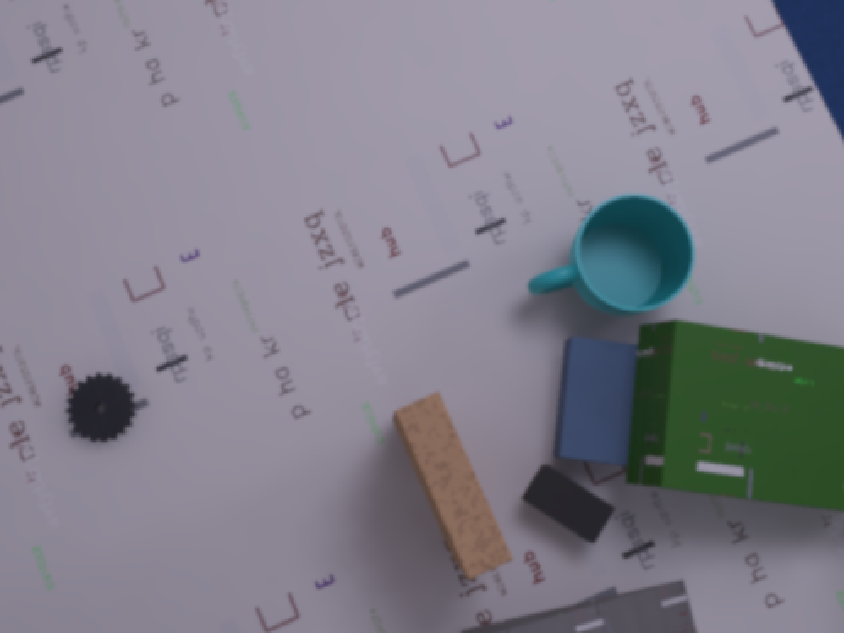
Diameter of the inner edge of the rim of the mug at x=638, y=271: 3in
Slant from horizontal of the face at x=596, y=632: 19°
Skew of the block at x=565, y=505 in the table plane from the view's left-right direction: 32°
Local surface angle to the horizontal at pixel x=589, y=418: 0°
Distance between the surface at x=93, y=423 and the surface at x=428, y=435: 9in
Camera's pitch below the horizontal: 83°
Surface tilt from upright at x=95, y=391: 90°
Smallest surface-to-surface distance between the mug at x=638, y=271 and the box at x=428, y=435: 4in
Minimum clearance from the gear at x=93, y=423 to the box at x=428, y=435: 6in
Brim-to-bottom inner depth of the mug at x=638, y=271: 2in
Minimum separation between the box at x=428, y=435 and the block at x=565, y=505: 1in
